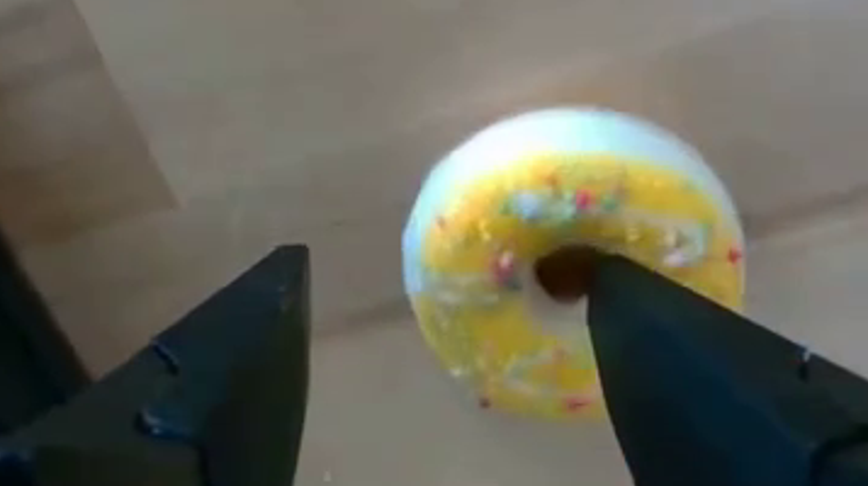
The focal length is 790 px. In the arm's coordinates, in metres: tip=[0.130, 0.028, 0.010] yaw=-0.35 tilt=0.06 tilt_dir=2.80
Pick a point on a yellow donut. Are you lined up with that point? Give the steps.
Yellow donut: at (570, 287)
Where the gripper would land: (461, 284)
Gap right in the picture ≈ 0.015 m
Gap up in the picture ≈ 0.000 m
Picture right, in the arm's axes = (cos(yaw), sin(yaw)) = (cos(-0.35), sin(-0.35)) = (0.939, -0.343)
Picture up, in the arm's axes = (-sin(yaw), cos(yaw)) = (0.343, 0.939)
Move = gap right * picture right + gap up * picture up = 0.015 * (0.939, -0.343) + 0.000 * (0.343, 0.939) = (0.014, -0.005) m
Goal = tip + move = (0.130, 0.028) + (0.014, -0.005) = (0.144, 0.023) m
Length of the move = sqrt(0.014^2 + (-0.005)^2) = 0.015 m
Lined up (within 0.02 m)? 0.015 < 0.02, so yes
